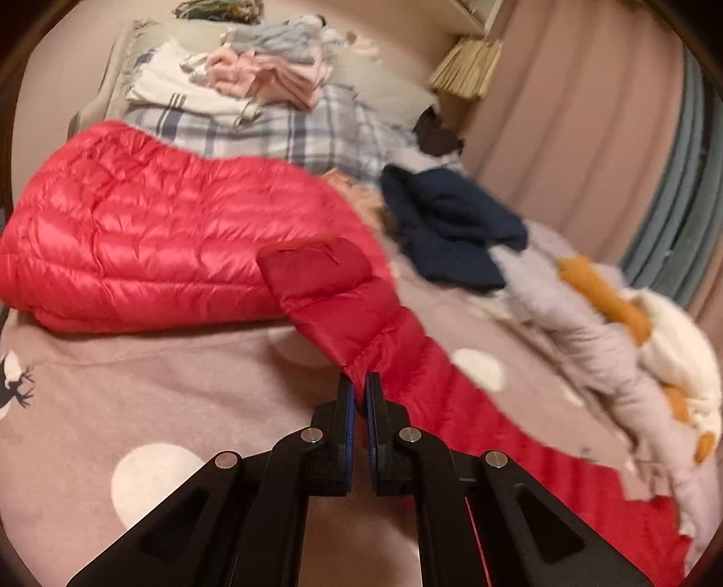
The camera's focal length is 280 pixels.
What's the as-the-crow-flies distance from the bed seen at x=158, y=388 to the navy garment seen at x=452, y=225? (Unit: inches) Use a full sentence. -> Measured point to point, the bed seen at x=158, y=388 and the navy garment seen at x=452, y=225 are 19.3 inches apart.
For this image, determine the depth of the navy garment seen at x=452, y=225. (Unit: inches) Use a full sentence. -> From the lens, the navy garment seen at x=452, y=225 is about 18.6 inches away.
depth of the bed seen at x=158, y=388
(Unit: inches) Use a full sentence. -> The bed seen at x=158, y=388 lies at roughly 6.0 inches from the camera.
